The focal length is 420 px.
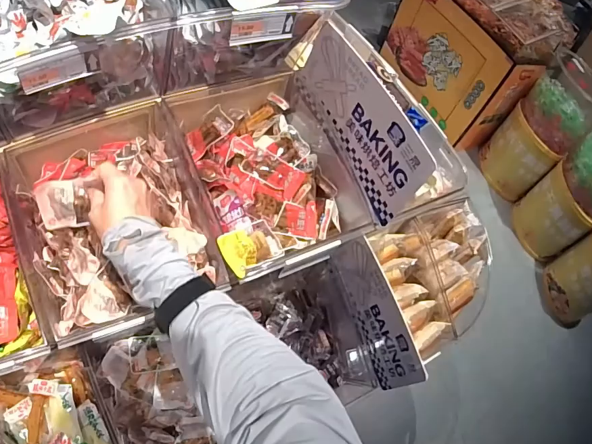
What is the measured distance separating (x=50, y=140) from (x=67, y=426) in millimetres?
519

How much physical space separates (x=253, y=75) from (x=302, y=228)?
0.26 metres

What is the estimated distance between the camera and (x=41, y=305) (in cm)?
45.4

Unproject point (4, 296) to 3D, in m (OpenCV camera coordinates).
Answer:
(-0.404, 0.100, 0.473)

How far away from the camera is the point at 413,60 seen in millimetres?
2525

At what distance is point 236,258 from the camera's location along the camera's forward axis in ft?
1.77

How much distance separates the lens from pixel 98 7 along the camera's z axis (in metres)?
0.37

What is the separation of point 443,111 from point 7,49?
2418 millimetres

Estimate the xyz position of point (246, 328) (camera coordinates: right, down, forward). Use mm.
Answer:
(-42, 95, 361)

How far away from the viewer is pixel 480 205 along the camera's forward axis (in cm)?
249.1

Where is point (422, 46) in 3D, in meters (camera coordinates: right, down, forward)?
(0.869, -1.092, 2.401)

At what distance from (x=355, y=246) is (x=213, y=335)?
417mm

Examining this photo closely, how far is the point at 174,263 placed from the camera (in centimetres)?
38.3

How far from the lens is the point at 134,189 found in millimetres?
413

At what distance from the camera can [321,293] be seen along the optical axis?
86.5 centimetres

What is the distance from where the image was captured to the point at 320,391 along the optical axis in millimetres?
316
